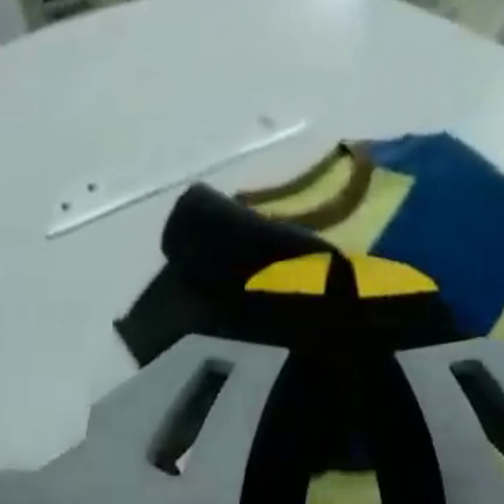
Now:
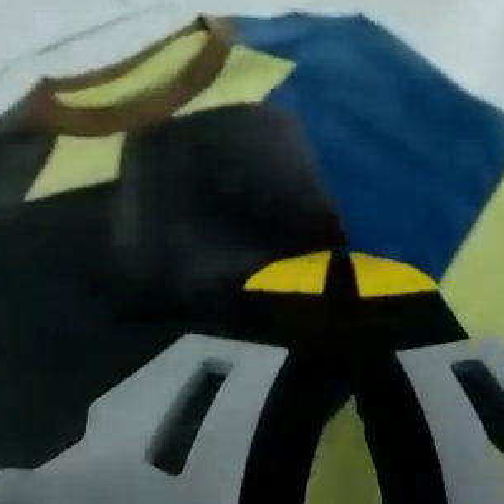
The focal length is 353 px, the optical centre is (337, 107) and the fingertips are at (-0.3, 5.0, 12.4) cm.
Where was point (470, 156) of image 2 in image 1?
out of view
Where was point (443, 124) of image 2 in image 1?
out of view
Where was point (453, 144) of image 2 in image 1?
out of view
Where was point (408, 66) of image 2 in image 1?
[481, 171]
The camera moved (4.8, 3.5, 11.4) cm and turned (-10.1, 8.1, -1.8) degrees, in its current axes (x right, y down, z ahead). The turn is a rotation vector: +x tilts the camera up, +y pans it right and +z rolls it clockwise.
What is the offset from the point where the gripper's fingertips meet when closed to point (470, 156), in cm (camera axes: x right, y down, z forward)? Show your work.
Match in image 1: out of view, so can't triangulate
Depth ≈ 17.3 cm
Right of the camera ≈ 6.9 cm
Down from the camera ≈ 2.5 cm
From the fingertips = (right, down, depth) - fingertips = (6.9, 2.5, 17.3) - (-0.3, 5.0, 12.4) = (7.2, -2.5, 4.9) cm
If I closed now, would that point be between the fingertips? no
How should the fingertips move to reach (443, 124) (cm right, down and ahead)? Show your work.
Match in image 1: out of view, so can't triangulate
Depth ≈ 18.6 cm
Right of the camera ≈ 5.8 cm
Down from the camera ≈ 0.9 cm
From the fingertips = (right, down, depth) - fingertips = (5.8, 0.9, 18.6) - (-0.3, 5.0, 12.4) = (6.1, -4.1, 6.2) cm
If I closed now, would that point be between the fingertips? no
